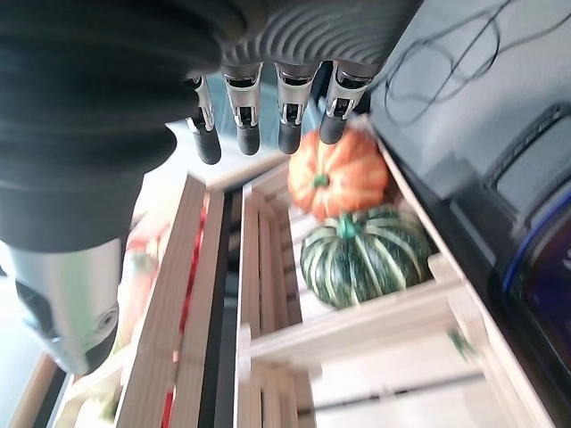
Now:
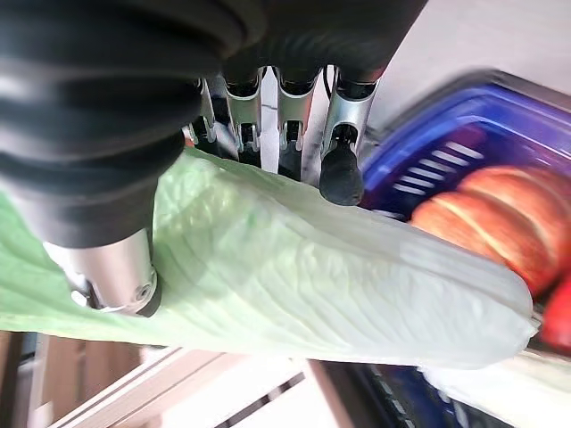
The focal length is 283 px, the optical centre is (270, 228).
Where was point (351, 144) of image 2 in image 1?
moved
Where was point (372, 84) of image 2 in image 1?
on the gripper
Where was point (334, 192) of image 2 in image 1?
moved
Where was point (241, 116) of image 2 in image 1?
moved
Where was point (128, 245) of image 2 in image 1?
on the gripper
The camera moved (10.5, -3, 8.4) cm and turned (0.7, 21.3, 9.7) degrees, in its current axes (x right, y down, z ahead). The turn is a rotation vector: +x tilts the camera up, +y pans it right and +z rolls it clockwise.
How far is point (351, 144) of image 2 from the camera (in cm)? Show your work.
In image 1: it moved, so can't triangulate
Depth ≈ 12.1 cm
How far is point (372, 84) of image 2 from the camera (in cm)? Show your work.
In image 1: it moves with the camera, so can't triangulate
Depth ≈ 10.2 cm
